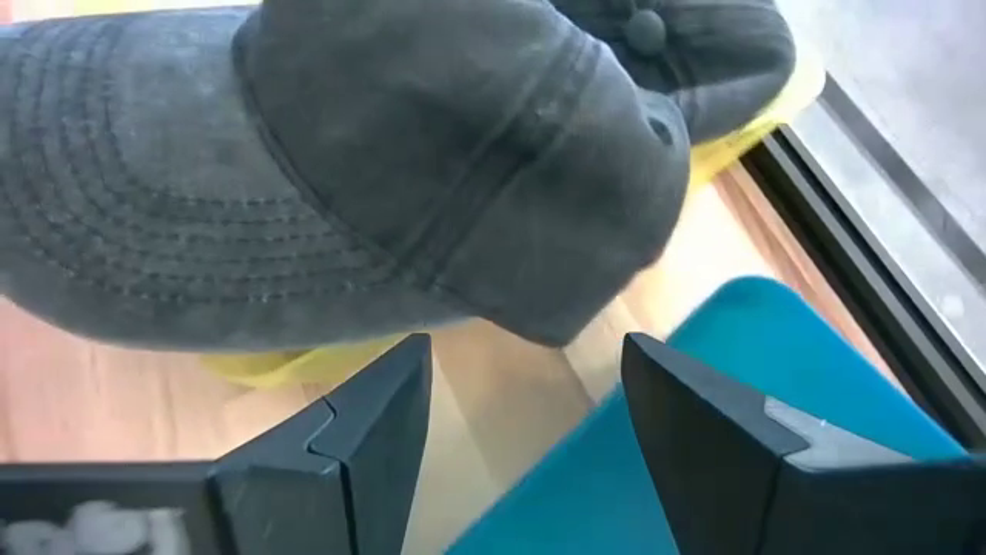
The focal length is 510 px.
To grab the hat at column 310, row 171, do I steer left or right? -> Left.
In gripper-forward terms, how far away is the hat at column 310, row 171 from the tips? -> About 4 centimeters.
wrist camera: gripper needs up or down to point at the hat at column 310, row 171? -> Up.
